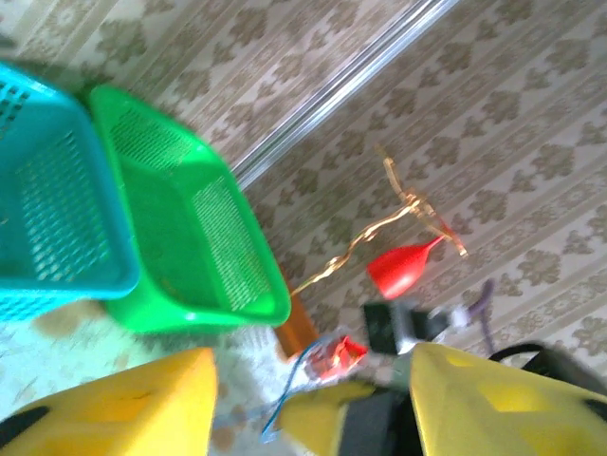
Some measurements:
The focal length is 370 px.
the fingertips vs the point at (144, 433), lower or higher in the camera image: higher
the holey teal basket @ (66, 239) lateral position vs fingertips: left: 23.4 centimetres
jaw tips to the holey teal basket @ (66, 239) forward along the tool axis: 24.2 centimetres
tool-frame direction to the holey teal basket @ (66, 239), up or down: down
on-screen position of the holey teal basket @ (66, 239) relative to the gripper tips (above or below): above
